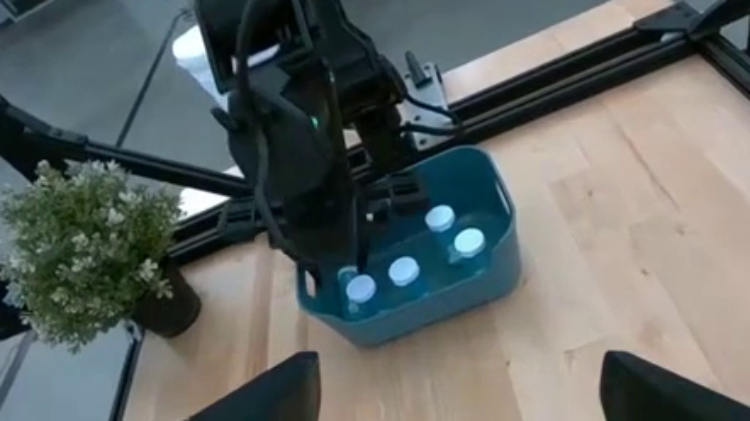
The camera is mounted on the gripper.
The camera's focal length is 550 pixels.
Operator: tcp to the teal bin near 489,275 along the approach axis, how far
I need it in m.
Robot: About 0.340 m.
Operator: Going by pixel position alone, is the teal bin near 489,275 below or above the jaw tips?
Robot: Above.
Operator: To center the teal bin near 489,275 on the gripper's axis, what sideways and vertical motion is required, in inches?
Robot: Right by 2.3 in and down by 4.2 in.
